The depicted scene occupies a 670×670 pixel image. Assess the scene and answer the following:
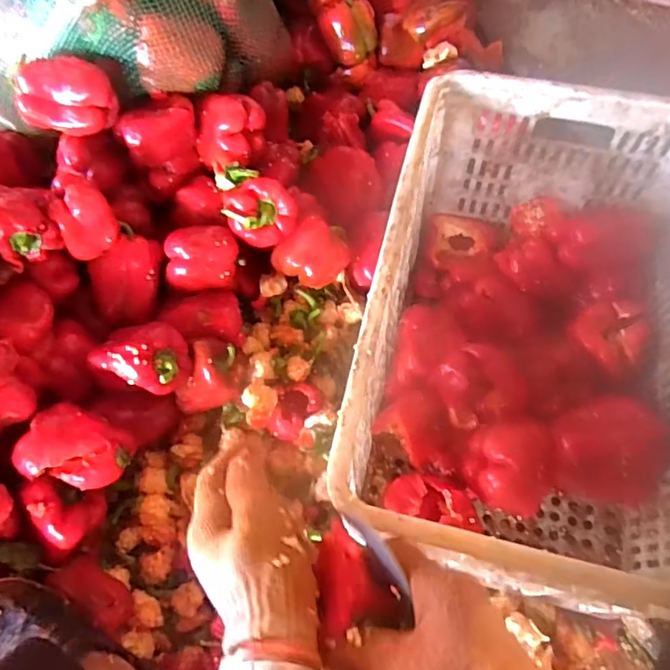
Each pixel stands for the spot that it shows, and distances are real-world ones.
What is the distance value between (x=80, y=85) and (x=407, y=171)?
0.433 m

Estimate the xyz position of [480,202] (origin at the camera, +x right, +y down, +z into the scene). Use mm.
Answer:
(216, -196, 800)

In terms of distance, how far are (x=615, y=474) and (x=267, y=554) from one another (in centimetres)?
43.7

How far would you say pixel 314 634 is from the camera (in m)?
0.309

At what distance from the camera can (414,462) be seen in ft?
2.176

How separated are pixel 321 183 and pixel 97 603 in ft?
2.143

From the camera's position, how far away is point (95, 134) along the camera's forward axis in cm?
68.2

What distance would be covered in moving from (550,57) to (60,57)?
797mm

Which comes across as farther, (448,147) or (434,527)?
(448,147)

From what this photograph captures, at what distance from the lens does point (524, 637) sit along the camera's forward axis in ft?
1.973

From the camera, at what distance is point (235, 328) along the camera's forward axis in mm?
729

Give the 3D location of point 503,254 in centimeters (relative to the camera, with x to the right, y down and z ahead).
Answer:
(22.4, -10.7, 72.0)

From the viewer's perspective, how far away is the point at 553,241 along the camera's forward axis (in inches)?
27.46

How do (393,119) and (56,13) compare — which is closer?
(56,13)

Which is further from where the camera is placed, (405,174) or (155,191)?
(155,191)

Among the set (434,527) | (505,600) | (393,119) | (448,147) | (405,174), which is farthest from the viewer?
(393,119)

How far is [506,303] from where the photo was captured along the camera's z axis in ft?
2.318

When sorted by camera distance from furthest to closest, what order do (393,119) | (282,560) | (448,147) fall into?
(393,119) > (448,147) > (282,560)

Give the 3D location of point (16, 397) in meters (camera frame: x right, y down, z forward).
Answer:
(-0.348, 0.068, 0.591)

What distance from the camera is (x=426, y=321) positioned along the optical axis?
0.684 m

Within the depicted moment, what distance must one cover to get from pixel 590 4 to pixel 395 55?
0.400m

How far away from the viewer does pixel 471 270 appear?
739 mm

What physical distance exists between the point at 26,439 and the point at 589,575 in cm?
55.5
